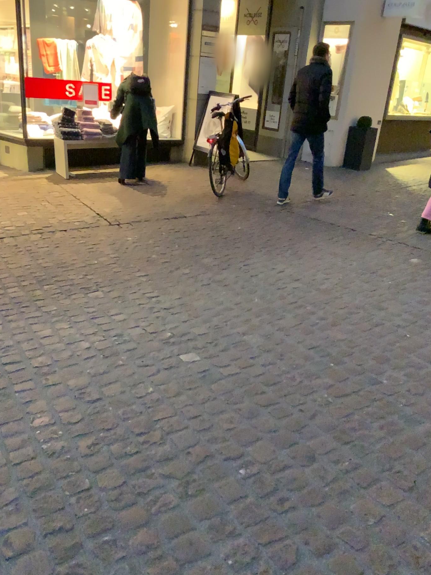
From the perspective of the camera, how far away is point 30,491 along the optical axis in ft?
5.43

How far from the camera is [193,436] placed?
1.95 m

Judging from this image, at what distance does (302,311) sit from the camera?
125 inches

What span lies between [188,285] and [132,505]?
205 centimetres

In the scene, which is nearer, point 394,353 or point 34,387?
point 34,387

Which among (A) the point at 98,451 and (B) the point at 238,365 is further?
(B) the point at 238,365

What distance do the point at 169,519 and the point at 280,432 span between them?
0.61m

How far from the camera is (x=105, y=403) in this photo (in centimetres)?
215

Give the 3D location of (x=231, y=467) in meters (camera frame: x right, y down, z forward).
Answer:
(0.06, 0.64, 1.79)

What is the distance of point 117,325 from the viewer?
113 inches

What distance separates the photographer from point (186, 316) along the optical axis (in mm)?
3041

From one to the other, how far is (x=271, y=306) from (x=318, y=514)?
1.73m

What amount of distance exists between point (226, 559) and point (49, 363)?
1.38 m

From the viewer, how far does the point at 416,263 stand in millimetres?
4065

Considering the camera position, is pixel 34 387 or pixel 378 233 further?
pixel 378 233

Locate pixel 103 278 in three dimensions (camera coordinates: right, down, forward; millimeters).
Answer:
(-812, -67, 3626)

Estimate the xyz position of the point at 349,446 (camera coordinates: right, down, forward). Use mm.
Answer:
(515, 609, 1932)

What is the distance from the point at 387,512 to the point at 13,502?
1.20 meters

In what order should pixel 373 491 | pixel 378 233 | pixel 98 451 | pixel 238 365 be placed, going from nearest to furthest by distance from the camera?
pixel 373 491
pixel 98 451
pixel 238 365
pixel 378 233

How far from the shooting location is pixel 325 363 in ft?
8.37

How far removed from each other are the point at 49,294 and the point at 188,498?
6.71 feet

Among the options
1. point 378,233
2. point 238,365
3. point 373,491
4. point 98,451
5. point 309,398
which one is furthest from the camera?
point 378,233

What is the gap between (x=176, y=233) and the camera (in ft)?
15.7
